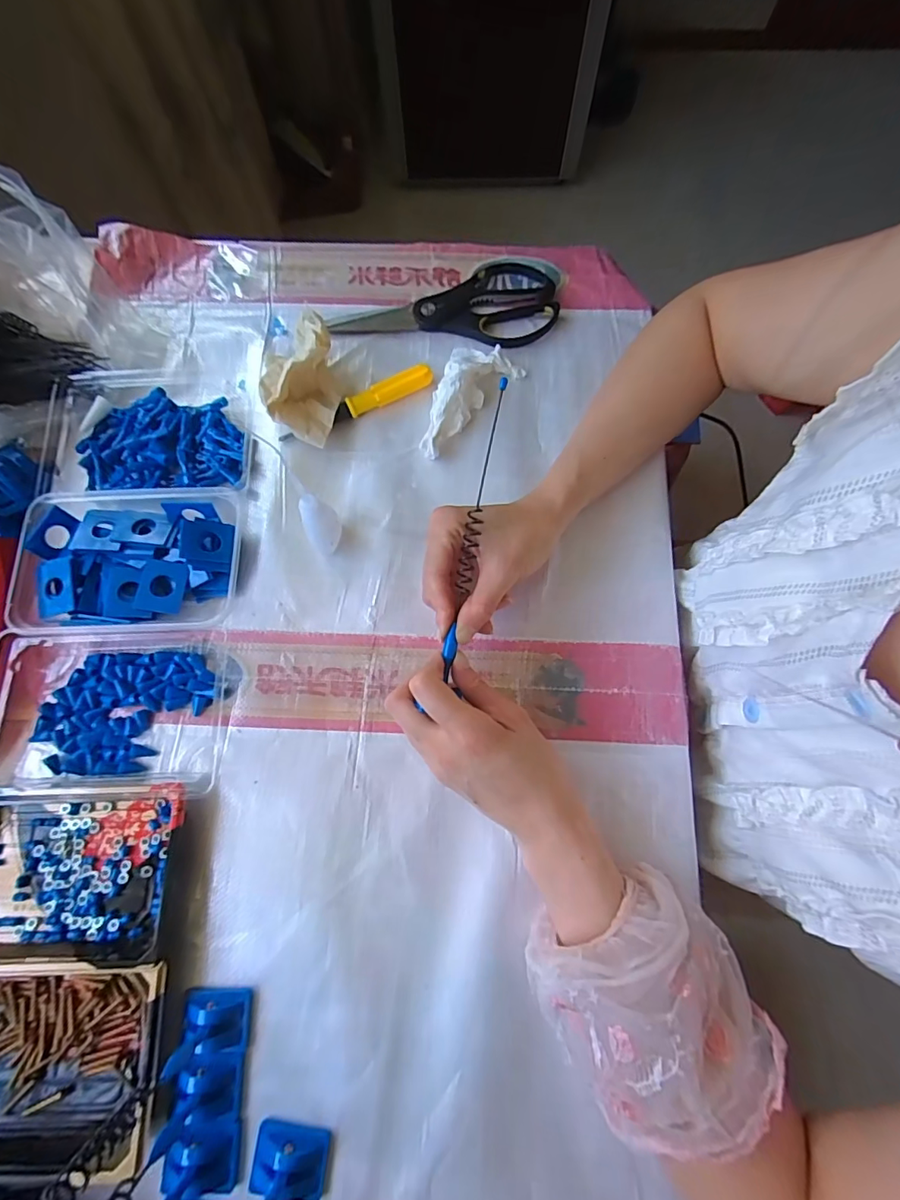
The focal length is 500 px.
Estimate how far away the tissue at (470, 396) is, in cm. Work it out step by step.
Edges: (424, 457), (520, 367)
Real size ≈ 11.4 cm
Size in pixels = √((520 - 424)² + (457 - 367)²) = 132 px
Distance from the camera = focal length × real size / size in pixels = 500 × 11.4 / 132 = 43.2 cm
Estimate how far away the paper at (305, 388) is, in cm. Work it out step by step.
Edges: (311, 311), (311, 445)
Real size ≈ 11.4 cm
Size in pixels = 445 - 311 = 134 px
Distance from the camera = focal length × real size / size in pixels = 500 × 11.4 / 134 = 42.5 cm
